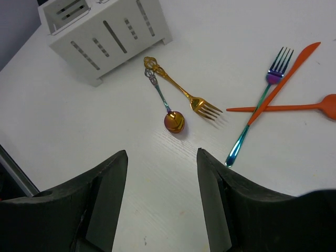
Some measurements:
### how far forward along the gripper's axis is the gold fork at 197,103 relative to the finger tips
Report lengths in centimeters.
18.0 cm

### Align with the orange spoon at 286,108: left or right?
right

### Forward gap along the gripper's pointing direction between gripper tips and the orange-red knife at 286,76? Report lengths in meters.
0.192 m

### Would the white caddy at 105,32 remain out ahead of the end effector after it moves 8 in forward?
yes

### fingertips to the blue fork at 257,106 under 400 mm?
yes

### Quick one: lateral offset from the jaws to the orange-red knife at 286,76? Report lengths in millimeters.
194 mm to the right

